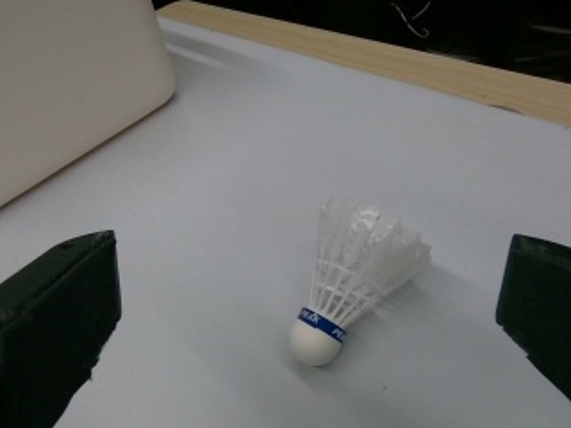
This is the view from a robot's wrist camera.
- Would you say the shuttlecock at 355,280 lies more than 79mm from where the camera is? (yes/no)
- yes
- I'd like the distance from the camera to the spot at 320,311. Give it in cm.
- 18.8cm
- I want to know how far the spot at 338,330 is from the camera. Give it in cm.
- 18.5cm
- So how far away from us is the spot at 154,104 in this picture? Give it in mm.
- 362mm
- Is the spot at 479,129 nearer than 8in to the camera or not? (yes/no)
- no
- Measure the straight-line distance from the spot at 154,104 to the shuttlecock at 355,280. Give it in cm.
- 27.3cm
